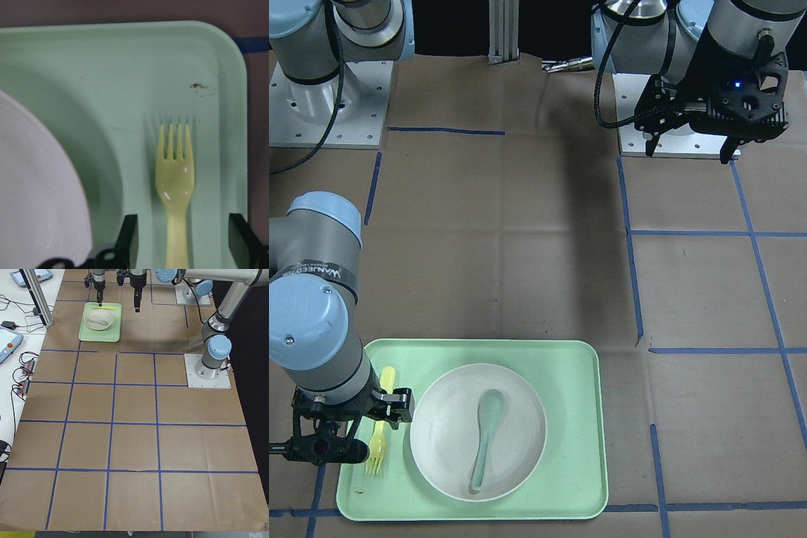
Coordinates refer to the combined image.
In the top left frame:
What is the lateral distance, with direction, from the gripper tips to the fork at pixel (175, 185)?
Left 0.004 m.
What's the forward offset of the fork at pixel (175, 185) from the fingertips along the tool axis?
0.013 m.
